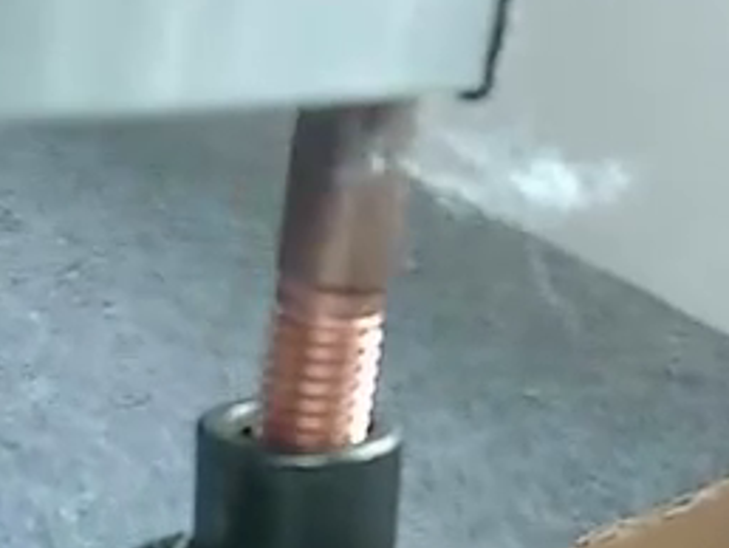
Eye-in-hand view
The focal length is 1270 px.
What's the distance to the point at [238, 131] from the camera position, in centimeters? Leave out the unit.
65.9
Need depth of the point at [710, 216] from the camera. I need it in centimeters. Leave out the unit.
53.3
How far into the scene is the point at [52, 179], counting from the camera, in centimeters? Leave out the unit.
56.5
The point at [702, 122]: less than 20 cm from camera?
No
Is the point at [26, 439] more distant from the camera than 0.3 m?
Yes
